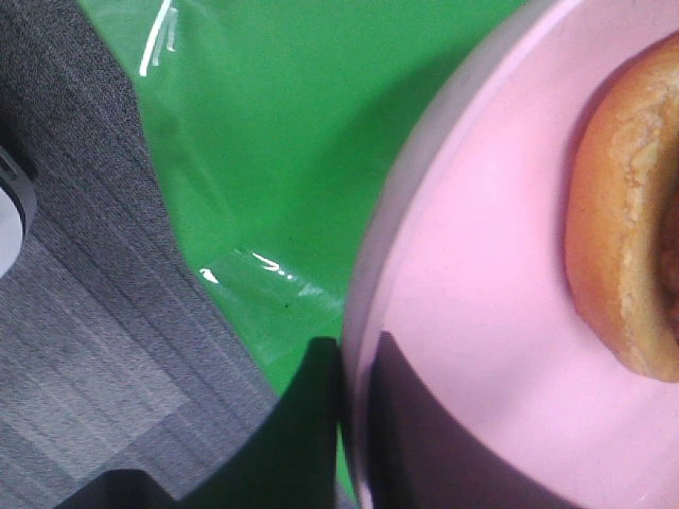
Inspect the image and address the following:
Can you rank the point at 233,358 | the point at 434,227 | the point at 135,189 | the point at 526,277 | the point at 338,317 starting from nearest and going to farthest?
the point at 434,227
the point at 526,277
the point at 338,317
the point at 135,189
the point at 233,358

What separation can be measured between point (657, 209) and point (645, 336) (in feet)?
0.111

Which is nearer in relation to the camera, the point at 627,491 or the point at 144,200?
the point at 627,491

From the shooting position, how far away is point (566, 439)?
0.161 m

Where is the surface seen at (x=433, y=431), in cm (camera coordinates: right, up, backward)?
(1.4, -3.0, -8.1)

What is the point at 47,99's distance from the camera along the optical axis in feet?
2.218

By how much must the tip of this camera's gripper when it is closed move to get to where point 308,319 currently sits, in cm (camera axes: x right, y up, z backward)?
(-1.5, -0.9, -13.0)

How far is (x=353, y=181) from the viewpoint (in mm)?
236

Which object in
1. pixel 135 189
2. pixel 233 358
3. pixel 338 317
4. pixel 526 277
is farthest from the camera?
pixel 233 358

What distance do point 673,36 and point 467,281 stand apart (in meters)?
0.083

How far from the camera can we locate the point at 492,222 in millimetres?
134

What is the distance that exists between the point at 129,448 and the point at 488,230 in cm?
92.7

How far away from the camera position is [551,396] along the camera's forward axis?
15.7 cm

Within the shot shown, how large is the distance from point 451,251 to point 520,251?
0.025 meters

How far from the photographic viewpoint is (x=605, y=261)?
5.44 inches

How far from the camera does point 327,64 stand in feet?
0.703

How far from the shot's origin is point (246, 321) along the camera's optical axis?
0.242m

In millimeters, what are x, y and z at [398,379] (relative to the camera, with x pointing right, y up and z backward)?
(11, -26, -97)

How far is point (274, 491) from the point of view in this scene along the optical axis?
61 millimetres

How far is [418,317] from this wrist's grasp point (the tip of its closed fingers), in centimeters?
2.3

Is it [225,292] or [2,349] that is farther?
[2,349]

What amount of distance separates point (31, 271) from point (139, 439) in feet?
1.119

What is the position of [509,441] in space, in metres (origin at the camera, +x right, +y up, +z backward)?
(0.049, -0.059, -0.153)

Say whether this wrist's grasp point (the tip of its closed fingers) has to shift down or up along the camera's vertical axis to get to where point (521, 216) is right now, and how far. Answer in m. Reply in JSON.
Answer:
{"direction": "up", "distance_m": 0.036}

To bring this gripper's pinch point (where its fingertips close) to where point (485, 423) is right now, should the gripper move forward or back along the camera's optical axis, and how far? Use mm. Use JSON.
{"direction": "forward", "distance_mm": 28}

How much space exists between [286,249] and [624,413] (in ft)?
0.460

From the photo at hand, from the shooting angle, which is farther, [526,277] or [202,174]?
[202,174]
